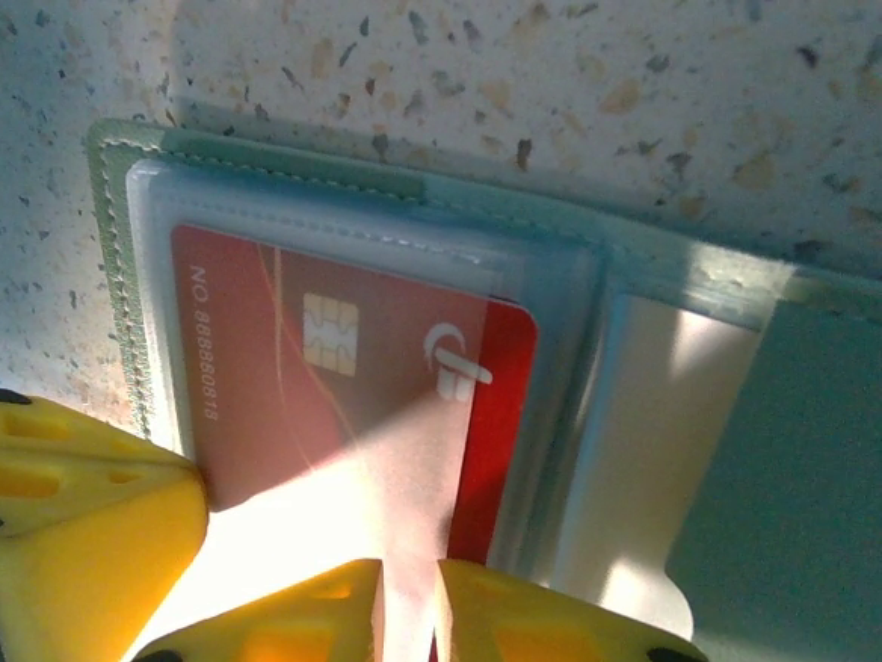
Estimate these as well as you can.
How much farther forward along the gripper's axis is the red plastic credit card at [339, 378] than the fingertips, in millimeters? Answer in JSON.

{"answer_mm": 5}

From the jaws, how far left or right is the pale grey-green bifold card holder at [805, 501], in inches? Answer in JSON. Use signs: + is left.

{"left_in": -1.7}

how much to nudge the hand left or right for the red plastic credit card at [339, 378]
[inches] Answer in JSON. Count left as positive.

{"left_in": 0.4}

